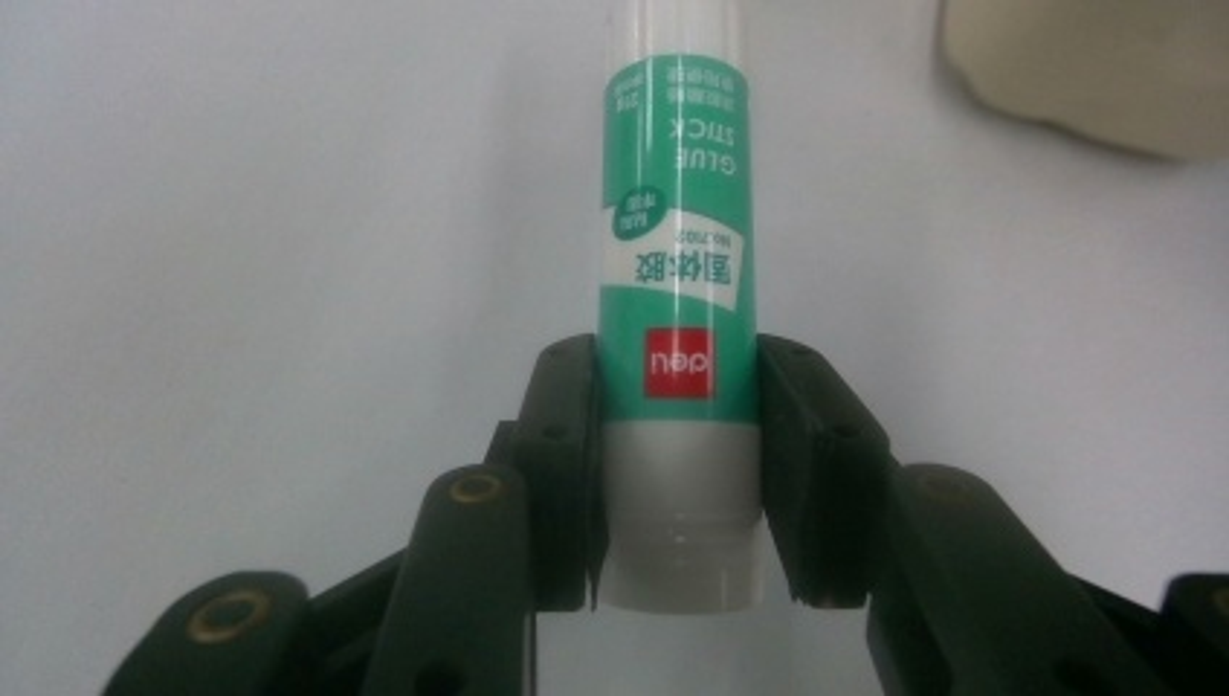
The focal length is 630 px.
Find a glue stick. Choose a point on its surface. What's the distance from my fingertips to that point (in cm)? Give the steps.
Where the fingertips would meet: at (673, 384), depth: about 11.2 cm
Glue stick: at (676, 326), depth: about 8.2 cm
Ahead = object depth - fingertip depth = 8.2 - 11.2 = -3.0 cm
Right of the fingertips: about -0.2 cm
Down from the fingertips: about -0.9 cm
Total distance = sqrt(ahead^2 + right^2 + down^2) = sqrt((-3.0)^2 + (-0.2)^2 + (-0.9)^2) = 3.1 cm
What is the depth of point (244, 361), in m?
0.131
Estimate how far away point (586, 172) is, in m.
0.146
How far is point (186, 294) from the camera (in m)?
0.133
